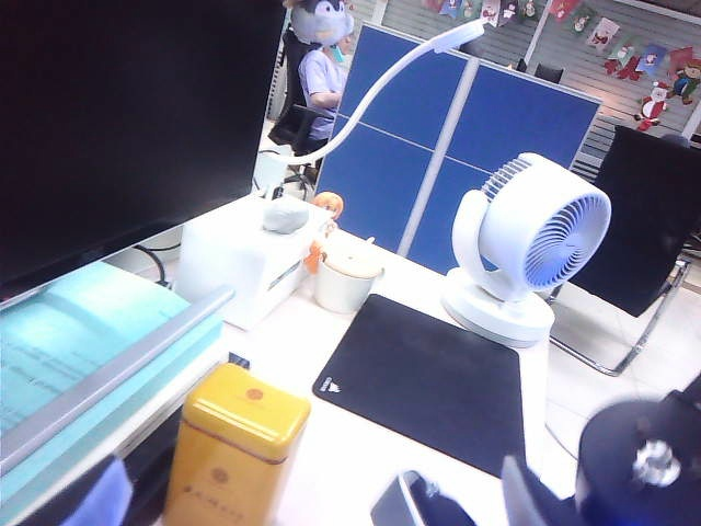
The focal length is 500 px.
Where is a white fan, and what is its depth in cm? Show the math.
Pixel: (537, 219)
Opposite edges: (470, 327), (561, 168)
Size in the image = √((561 - 470)² + (327 - 168)²) = 183 px
Real size ≈ 30.3 cm
Depth = focal length · real size / size in the image = 500 · 30.3 / 183 = 82.8 cm
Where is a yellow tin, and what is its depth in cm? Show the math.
Pixel: (242, 424)
Opposite edges: (177, 437), (286, 474)
Size in the image = √((286 - 177)² + (474 - 437)²) = 115 px
Real size ≈ 8.5 cm
Depth = focal length · real size / size in the image = 500 · 8.5 / 115 = 37.0 cm
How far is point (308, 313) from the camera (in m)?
0.756
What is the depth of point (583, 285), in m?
2.647
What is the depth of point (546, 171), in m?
0.807
